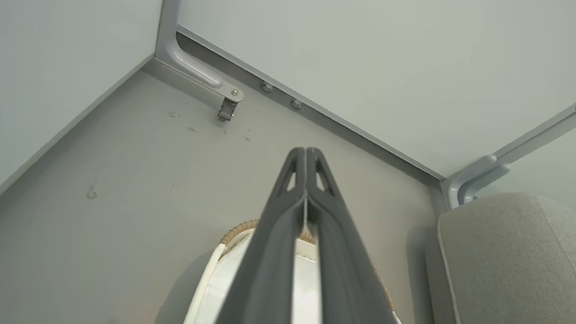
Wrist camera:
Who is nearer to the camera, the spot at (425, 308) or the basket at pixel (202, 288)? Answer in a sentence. Of the spot at (425, 308) and the basket at pixel (202, 288), the lower depth value goes to the basket at pixel (202, 288).
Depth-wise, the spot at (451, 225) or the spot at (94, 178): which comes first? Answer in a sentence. Of the spot at (451, 225) and the spot at (94, 178), the lower depth value goes to the spot at (94, 178).
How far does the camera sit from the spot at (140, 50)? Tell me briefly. The spot at (140, 50) is at a depth of 499 mm.
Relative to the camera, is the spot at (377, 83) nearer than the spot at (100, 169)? no
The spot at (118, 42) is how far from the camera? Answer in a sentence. From the viewpoint of this photo, the spot at (118, 42) is 415 mm away.
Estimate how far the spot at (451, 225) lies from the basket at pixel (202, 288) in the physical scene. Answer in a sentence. Between the basket at pixel (202, 288) and the spot at (451, 225), the distance is 570 mm.
